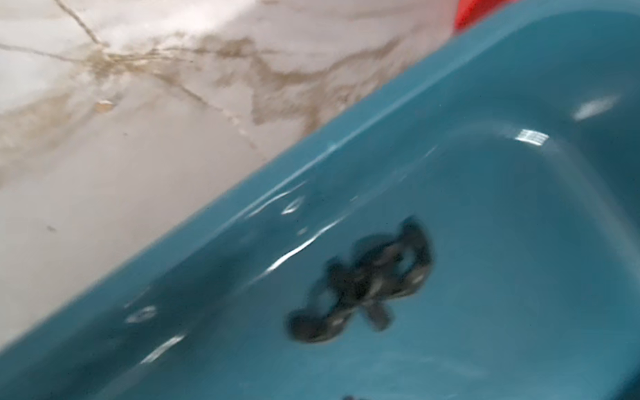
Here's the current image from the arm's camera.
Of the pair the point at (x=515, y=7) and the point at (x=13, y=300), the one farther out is the point at (x=13, y=300).
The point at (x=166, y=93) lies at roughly 15.1 cm from the camera.
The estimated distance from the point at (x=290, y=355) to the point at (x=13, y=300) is 8.6 cm.
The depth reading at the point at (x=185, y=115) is 15.2 cm.
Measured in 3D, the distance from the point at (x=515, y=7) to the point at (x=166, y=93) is 10.8 cm.
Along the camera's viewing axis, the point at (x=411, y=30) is 16.2 cm out.
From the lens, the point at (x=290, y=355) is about 14.5 cm away.
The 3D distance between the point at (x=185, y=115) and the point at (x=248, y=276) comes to 5.4 cm.
